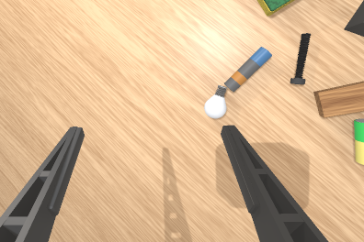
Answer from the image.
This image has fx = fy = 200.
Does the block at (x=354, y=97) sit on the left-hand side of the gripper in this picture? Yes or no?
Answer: No
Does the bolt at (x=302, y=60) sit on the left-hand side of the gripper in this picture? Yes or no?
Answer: No
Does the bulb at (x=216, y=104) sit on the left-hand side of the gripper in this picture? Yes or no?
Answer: No
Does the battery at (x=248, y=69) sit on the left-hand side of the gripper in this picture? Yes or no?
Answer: No
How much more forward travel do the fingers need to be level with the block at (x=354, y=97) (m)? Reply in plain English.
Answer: To be level with the block at (x=354, y=97), the gripper must still advance 0.113 m.
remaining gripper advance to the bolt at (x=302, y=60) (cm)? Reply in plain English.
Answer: The fingertips would draw even with the bolt at (x=302, y=60) after a forward move of 15.4 cm.
